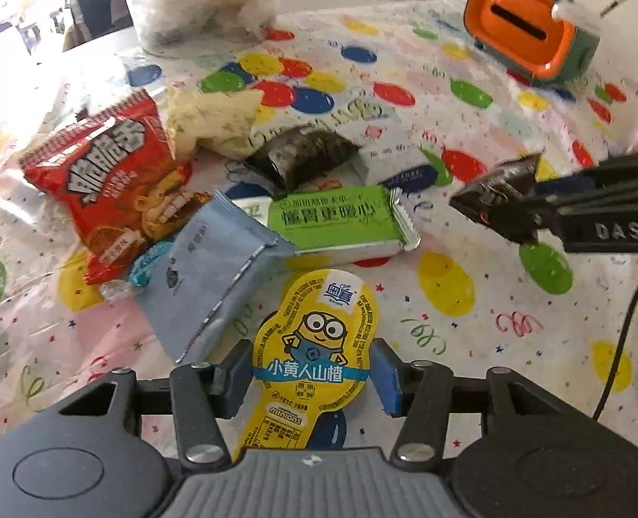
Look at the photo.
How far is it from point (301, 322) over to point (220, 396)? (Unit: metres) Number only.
0.068
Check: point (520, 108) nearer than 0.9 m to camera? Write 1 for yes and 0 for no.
1
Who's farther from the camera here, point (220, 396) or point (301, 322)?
point (301, 322)
